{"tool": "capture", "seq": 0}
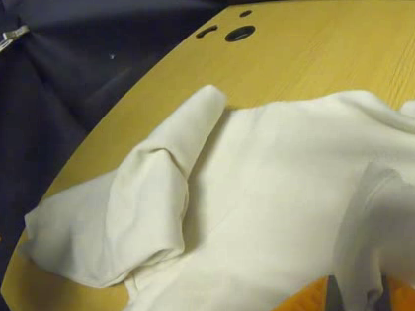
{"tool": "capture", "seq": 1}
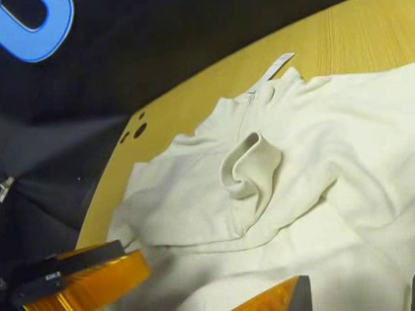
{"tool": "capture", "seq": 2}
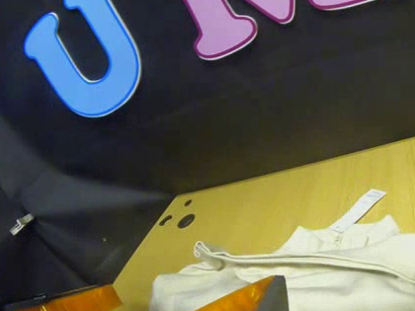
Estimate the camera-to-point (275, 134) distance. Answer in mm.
roughly 642 millimetres
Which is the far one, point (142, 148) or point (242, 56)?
point (142, 148)
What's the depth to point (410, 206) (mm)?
roughly 408 millimetres
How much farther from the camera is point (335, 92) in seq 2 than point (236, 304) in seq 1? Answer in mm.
247 millimetres
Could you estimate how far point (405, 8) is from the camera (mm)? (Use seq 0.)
roughly 379 millimetres
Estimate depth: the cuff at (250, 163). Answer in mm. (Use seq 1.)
roughly 326 millimetres
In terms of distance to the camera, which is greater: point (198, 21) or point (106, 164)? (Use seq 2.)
point (106, 164)
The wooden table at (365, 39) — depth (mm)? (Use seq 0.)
roughly 365 millimetres
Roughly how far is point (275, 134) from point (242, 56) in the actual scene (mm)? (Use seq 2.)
roughly 202 millimetres
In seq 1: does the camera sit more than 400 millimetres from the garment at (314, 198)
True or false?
false
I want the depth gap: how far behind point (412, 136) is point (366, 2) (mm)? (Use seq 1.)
roughly 276 millimetres
